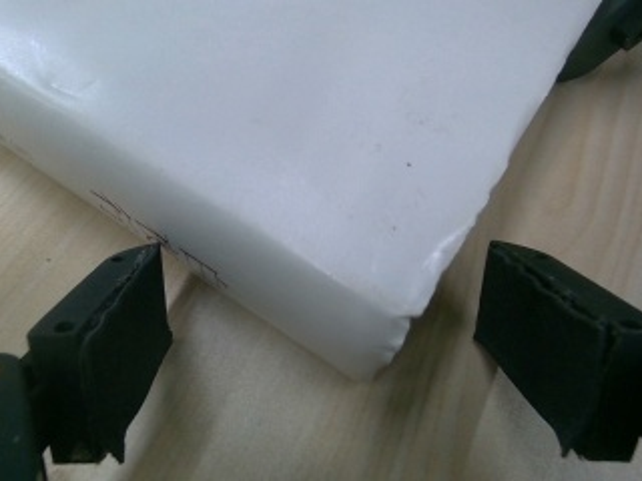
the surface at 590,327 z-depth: 6.5 cm.
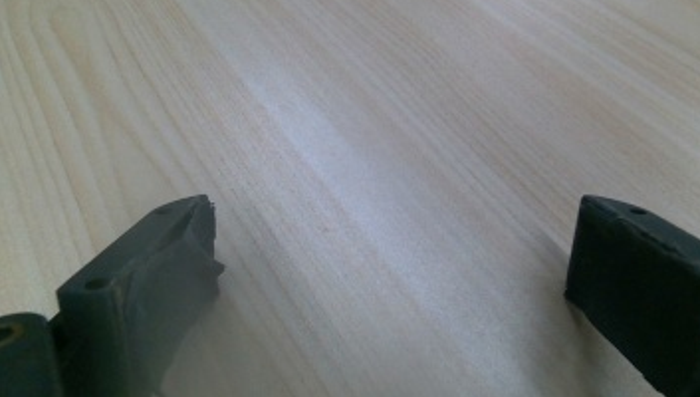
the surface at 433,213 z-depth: 11.2 cm.
